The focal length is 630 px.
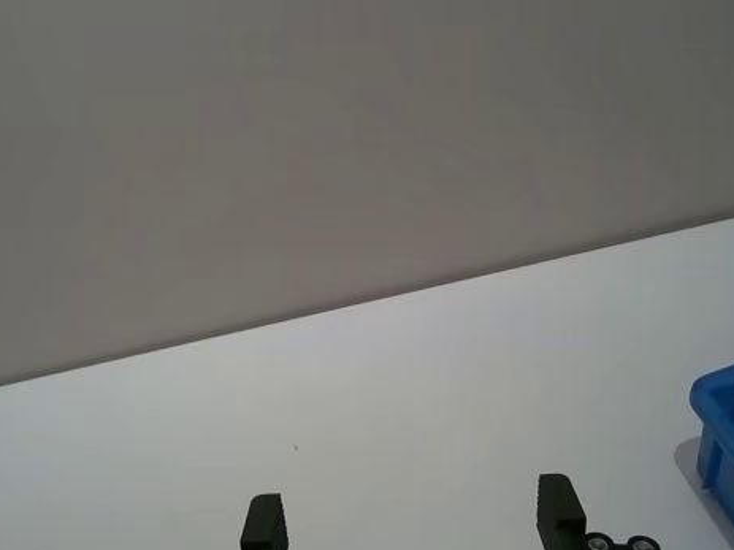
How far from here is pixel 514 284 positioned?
1.691ft

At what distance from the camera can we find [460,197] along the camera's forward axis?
490mm

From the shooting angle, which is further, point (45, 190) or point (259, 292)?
point (259, 292)

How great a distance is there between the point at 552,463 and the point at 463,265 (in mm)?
196

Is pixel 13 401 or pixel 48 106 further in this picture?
pixel 13 401

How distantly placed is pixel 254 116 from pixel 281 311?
0.572ft

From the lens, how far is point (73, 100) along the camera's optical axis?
414 millimetres

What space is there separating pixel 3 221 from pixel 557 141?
411 mm

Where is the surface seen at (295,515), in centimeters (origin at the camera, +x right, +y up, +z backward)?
(-4.5, -15.4, -39.5)

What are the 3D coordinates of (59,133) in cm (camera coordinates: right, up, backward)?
(-20.5, 9.4, -42.6)

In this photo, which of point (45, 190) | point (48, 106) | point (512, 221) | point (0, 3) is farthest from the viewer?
point (512, 221)

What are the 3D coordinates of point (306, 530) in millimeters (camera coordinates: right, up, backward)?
(-37, -159, -385)

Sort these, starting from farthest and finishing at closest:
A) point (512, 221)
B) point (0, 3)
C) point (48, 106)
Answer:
1. point (512, 221)
2. point (48, 106)
3. point (0, 3)

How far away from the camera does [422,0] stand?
401 mm

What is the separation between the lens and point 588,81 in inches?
17.53

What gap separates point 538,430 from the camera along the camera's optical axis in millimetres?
405

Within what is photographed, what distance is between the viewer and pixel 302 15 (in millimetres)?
398

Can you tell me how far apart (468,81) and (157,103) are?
0.690ft

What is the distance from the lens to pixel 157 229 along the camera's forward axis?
477mm

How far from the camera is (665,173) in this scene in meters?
0.50

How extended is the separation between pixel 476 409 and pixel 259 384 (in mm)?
170

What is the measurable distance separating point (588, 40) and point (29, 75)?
36.7cm

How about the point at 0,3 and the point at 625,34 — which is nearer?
the point at 0,3
